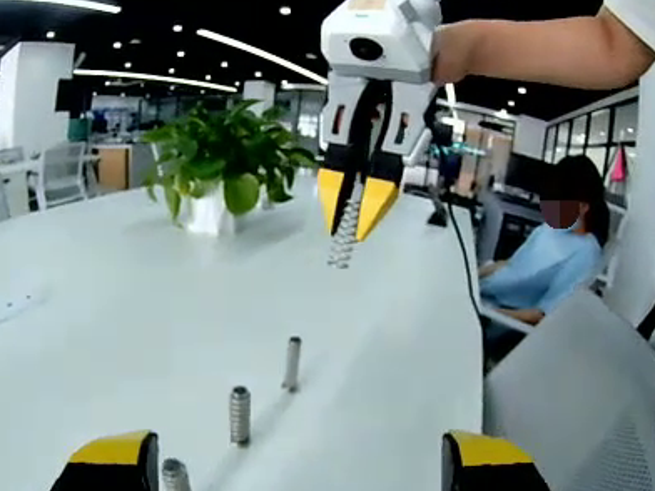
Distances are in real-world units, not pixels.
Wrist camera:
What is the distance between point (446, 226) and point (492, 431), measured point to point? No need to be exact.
Estimated: 947 millimetres.
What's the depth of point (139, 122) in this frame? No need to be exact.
Its depth is about 5620 millimetres.
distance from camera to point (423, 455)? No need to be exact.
Approximately 260 millimetres.
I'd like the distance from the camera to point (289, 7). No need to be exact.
Point (289, 7) sits about 4020 millimetres away.
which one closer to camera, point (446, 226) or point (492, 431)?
Point (492, 431), it seems.
